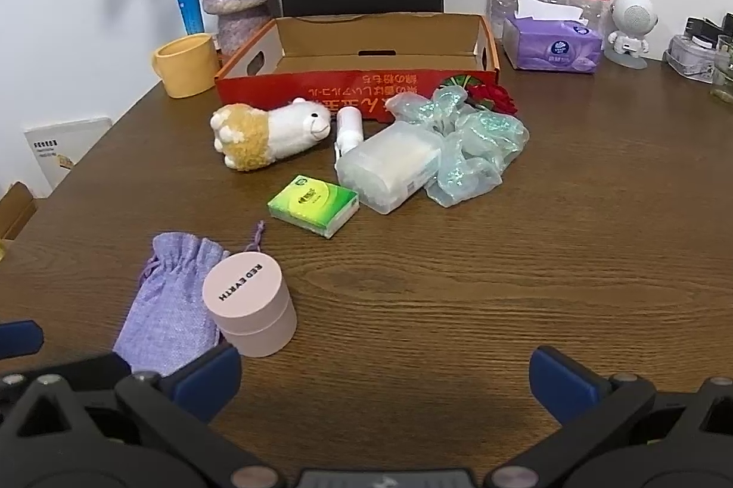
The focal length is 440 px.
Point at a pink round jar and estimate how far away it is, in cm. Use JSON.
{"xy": [250, 311], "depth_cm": 26.1}
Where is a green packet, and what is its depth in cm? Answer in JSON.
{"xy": [313, 205], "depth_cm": 37.5}
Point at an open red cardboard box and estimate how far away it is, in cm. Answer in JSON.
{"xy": [357, 85], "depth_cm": 46.9}
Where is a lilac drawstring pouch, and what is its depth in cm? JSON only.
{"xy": [171, 309], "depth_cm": 29.4}
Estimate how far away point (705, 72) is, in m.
0.604
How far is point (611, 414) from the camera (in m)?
0.071
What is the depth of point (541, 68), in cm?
60.0
